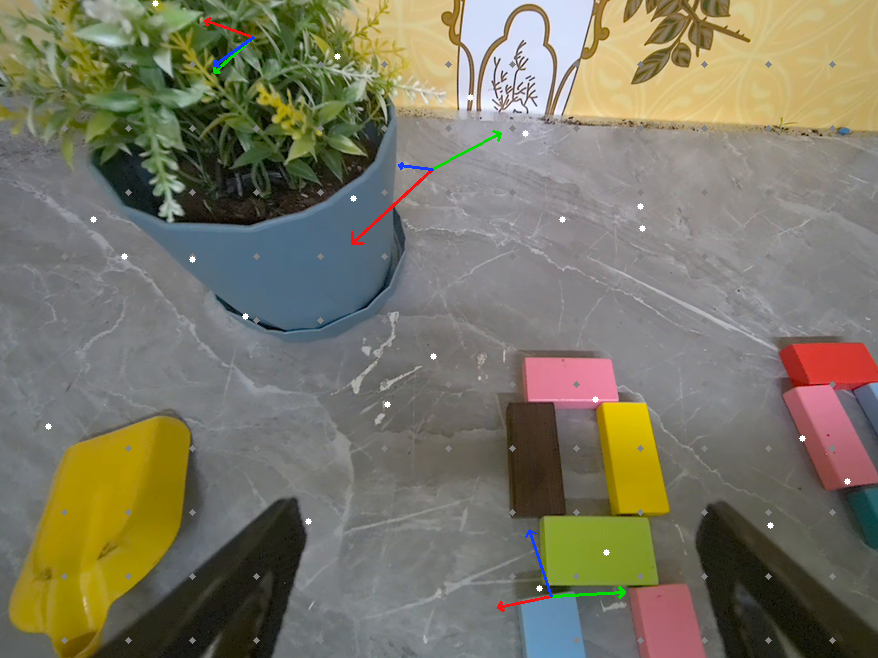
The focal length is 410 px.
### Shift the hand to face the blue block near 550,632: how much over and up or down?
Right by 1.1 inches and down by 5.5 inches

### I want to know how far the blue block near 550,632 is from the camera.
About 7.8 inches

